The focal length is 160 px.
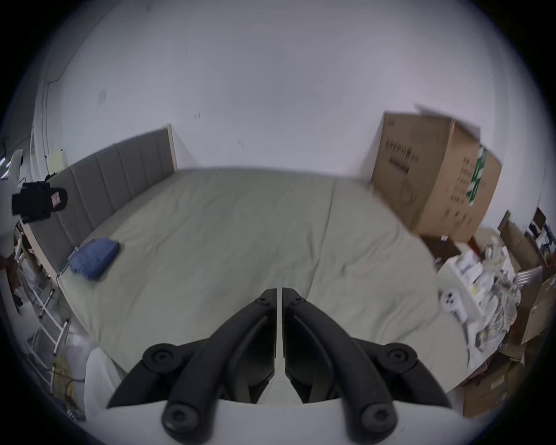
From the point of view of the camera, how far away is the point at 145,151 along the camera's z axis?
76.3 cm

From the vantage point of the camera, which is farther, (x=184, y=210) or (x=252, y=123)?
(x=252, y=123)

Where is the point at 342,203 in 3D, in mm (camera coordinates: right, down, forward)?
(287, -85, 698)

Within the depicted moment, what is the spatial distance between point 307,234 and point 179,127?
1216mm

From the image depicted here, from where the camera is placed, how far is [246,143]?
100.8 cm

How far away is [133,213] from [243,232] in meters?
0.592

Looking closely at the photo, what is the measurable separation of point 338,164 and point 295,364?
1.117 m

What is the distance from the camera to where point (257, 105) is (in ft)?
2.806

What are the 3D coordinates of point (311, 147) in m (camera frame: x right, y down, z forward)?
(0.213, -0.481, 0.974)

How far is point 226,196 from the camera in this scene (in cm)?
70.3

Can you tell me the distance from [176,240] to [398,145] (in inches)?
42.78

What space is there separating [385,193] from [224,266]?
2.974ft

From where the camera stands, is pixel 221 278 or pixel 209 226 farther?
pixel 209 226

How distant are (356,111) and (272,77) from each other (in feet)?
1.800

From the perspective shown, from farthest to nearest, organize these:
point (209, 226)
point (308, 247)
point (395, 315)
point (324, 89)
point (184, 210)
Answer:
point (324, 89) → point (184, 210) → point (209, 226) → point (308, 247) → point (395, 315)

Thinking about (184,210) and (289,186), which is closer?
(184,210)

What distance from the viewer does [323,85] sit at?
0.729 m

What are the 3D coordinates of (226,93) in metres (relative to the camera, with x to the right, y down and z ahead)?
(-0.334, -0.835, 0.818)

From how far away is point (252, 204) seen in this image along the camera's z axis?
65.4 cm

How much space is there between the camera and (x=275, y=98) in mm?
815

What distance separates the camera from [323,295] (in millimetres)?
343

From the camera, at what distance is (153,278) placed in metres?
0.338

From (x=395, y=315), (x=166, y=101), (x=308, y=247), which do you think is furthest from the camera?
(x=166, y=101)
